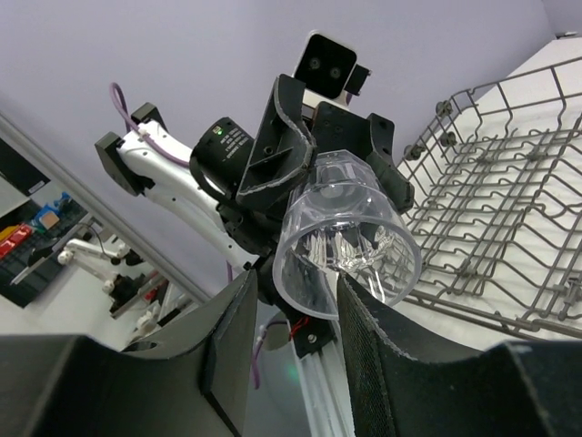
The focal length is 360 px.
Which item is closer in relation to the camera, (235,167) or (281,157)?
(281,157)

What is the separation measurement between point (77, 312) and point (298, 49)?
2.803m

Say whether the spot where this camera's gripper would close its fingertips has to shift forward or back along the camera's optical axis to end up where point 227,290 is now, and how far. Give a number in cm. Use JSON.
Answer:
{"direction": "back", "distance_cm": 2.9}

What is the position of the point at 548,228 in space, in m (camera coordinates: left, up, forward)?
(-0.308, -0.006, 0.434)

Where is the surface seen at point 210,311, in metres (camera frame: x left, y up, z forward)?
(0.024, -0.024, 0.099)

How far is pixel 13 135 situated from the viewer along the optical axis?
668mm

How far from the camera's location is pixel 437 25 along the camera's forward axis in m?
0.737

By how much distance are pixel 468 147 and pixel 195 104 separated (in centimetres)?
53.8

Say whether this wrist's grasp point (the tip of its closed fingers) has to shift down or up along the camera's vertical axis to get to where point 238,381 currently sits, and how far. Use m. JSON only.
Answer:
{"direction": "down", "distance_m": 0.027}

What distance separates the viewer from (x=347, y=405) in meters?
0.435

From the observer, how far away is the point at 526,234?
449mm

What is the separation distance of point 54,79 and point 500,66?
92.2cm

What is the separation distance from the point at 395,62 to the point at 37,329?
9.359ft

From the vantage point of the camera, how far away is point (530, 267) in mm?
415

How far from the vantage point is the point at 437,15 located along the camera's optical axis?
72.8 cm

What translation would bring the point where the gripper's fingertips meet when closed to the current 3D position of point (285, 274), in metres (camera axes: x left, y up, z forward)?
(0.004, -0.004, 0.006)

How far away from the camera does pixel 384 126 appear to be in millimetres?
266

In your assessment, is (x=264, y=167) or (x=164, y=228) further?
(x=164, y=228)

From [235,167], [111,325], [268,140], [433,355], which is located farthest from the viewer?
[111,325]

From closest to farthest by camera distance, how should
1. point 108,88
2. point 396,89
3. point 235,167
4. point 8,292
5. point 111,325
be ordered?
point 235,167
point 108,88
point 396,89
point 8,292
point 111,325

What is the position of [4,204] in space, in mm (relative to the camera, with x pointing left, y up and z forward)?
(2580, 174, 3097)

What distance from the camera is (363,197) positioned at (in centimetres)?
14.9

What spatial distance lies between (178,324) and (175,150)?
1.310ft

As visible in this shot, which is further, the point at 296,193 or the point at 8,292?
the point at 8,292

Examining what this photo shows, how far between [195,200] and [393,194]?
35.3 cm

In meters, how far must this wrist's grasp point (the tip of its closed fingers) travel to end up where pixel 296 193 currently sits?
0.044

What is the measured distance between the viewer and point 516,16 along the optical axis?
2.474 feet
